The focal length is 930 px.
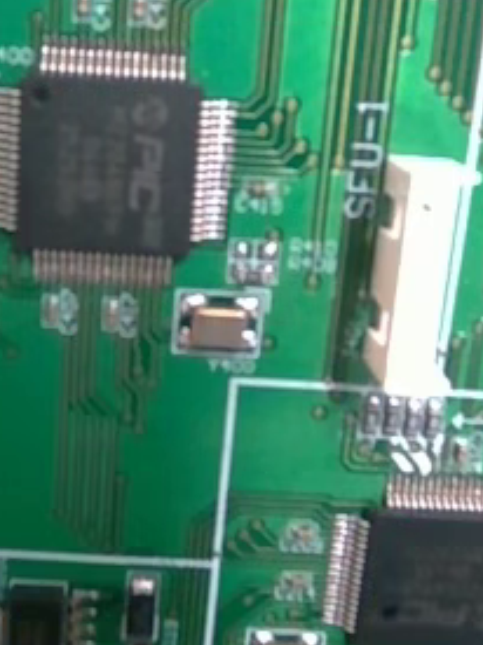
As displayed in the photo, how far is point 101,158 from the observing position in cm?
5.0

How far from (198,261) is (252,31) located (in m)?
0.01

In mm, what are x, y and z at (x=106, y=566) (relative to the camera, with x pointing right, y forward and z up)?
(-9, 59, -15)

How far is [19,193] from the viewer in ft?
0.16

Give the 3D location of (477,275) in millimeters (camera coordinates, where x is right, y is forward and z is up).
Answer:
(13, 55, 3)

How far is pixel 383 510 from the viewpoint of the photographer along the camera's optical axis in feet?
0.19

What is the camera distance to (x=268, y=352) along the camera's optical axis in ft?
0.18

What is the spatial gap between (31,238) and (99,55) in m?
0.01

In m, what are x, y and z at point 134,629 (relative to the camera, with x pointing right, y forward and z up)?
(-0.007, 0.060, -0.020)

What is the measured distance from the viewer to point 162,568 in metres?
0.06

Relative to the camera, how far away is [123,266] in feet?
0.17

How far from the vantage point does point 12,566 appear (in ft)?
0.19

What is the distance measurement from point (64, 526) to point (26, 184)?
0.02 meters

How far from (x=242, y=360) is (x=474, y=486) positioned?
0.02 m

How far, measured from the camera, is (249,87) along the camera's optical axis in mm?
50

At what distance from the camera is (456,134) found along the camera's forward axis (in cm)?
5.2
